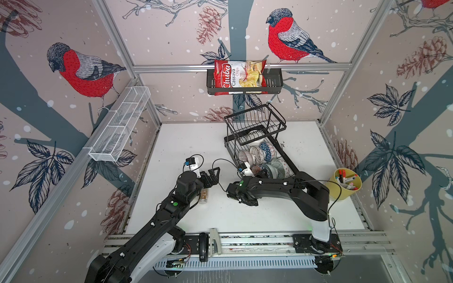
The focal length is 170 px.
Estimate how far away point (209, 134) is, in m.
1.22
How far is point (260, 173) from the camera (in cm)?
75.0
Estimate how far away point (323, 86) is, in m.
1.06
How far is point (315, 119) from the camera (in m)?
1.28
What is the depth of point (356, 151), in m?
0.95
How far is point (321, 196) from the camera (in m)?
0.51
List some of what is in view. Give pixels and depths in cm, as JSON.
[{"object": "red cassava chips bag", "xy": [228, 73], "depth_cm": 88.9}]
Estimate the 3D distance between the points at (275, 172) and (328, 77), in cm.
64.5
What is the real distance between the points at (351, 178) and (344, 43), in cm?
67.4
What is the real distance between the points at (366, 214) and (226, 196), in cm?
72.2
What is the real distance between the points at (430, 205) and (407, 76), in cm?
46.6
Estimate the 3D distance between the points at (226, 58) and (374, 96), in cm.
75.4
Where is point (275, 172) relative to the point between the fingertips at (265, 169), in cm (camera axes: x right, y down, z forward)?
5.8, 2.1, 4.1
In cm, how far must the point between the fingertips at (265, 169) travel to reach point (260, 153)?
11.2
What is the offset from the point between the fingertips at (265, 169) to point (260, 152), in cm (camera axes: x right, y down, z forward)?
-0.9, -7.8, 9.0
